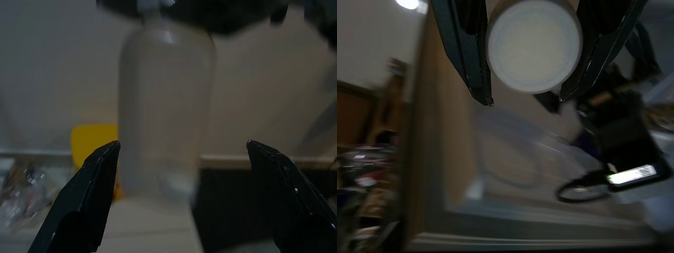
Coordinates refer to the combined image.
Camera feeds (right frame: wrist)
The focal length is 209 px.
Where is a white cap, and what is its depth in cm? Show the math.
Pixel: (534, 45)
Edges: (486, 34), (581, 54)
Apparent size = sqrt((581 - 486)^2 + (54 - 34)^2) = 97 px
Physical size: about 3.6 cm
Depth = focal length * physical size / apparent size = 209 * 3.6 / 97 = 7.8 cm
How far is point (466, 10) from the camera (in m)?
0.066
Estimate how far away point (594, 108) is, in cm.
19.7
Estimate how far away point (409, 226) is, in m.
0.170
